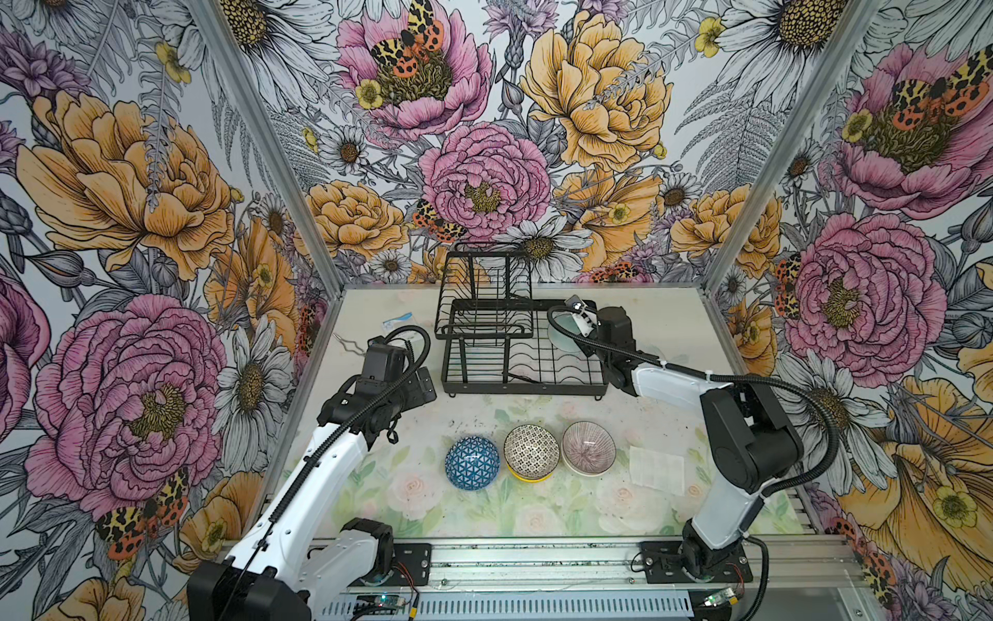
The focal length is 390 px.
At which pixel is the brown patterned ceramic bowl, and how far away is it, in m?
(531, 451), 0.868 m
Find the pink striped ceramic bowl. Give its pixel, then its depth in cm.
(589, 449), 87.2 cm
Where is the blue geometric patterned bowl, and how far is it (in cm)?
(469, 468), 86.8 cm
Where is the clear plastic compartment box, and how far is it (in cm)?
(655, 470), 87.2 cm
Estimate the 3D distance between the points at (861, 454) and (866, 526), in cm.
13.4
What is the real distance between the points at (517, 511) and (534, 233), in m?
0.723
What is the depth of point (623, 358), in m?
0.765
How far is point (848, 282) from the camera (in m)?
0.780
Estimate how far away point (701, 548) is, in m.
0.657
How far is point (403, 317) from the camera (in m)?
1.155
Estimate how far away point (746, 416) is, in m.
0.548
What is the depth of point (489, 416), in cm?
96.3
